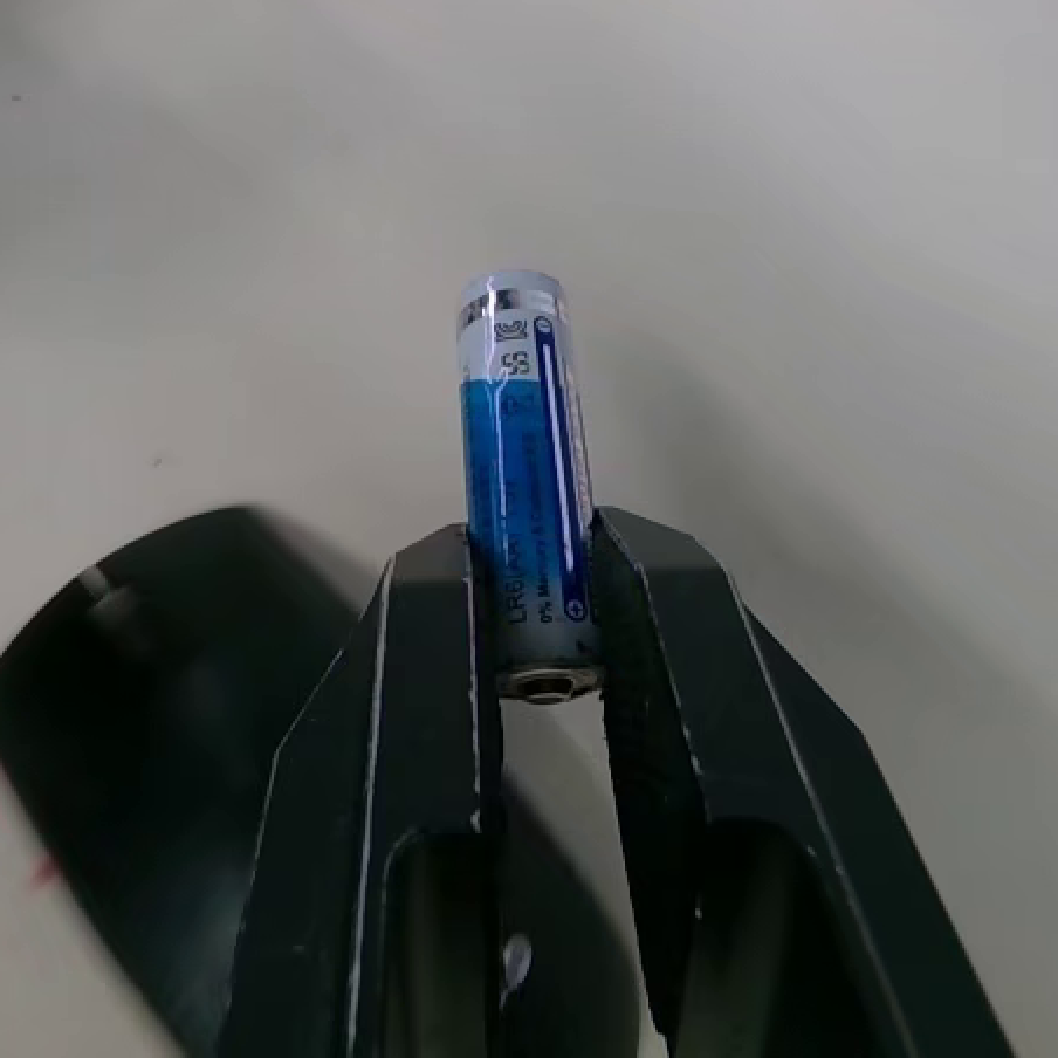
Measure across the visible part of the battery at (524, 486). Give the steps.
Physical span: about 1.3 cm
Endpoints: (466, 490), (588, 483)
Apparent span = sqrt((588 - 466)^2 + (490 - 483)^2) = 122 px
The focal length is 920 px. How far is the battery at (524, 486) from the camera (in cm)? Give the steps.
Depth = focal length * physical span / apparent span = 920 * 1.3 / 122 = 9.8 cm
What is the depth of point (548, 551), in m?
0.093
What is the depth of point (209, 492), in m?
0.162
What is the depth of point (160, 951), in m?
0.118
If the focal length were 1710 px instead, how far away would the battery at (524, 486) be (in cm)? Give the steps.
Depth = focal length * physical span / apparent span = 1710 * 1.3 / 122 = 18.2 cm
